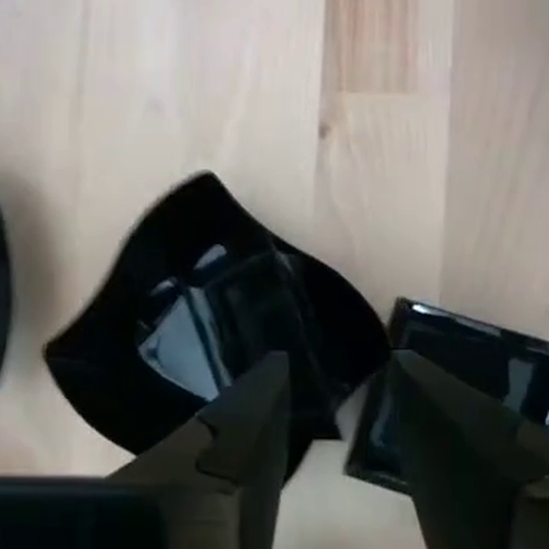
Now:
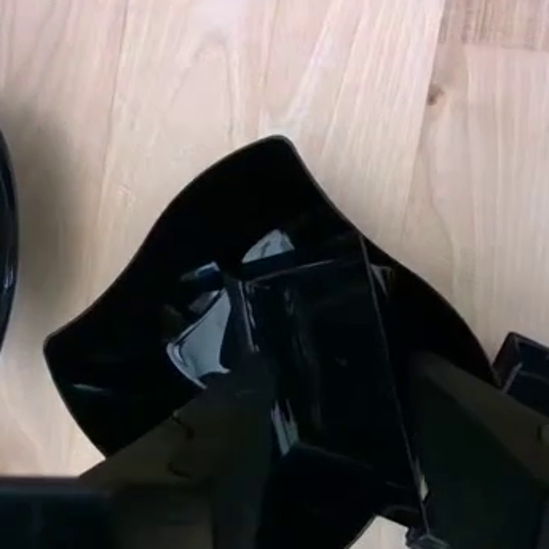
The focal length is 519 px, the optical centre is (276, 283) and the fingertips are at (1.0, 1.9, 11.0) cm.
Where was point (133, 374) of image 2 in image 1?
[114, 373]
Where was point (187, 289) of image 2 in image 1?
[152, 303]
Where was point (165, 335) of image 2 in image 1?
[137, 340]
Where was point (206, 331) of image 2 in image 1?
[169, 331]
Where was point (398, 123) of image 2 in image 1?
[299, 154]
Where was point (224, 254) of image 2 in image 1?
[178, 268]
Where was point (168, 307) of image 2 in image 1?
[139, 321]
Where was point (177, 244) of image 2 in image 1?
[139, 265]
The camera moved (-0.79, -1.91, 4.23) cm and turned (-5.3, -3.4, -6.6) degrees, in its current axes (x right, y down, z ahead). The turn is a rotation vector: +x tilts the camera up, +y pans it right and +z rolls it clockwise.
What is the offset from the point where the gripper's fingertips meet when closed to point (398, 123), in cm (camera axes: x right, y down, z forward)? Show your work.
Match in image 1: (299, 154)
Lens distortion: small
Corrected for the turn = (299, 154) rotated by (5.3, 3.4, 6.6) degrees = (349, 106)
Parallax in x = 349 − 398 = -49 px
Pixels from centre = 349 − 276 = 73 px
Depth = (focal length × move right − pixels from centre × move ahead) ÷ parallax = (519 × (-0.79) − 73 × 4.23) ÷ (-49) = (-410.01 − 308.79) ÷ (-49) = -718.8 ÷ (-49) = 14.7 cm
Right of the camera = (x − centre x) × depth ÷ focal length = (398 − 276) × 14.7 ÷ 519 = 3.5 cm
Down from the camera = (y − centre y) × depth ÷ focal length = (123 − 283) × 14.7 ÷ 519 = -4.5 cm
From the fingertips = (right, down, depth) − fingertips = (3.5, -4.5, 14.7) − (1.0, 1.9, 11.0) = (2.5, -6.4, 3.7) cm
Between the fingers? no
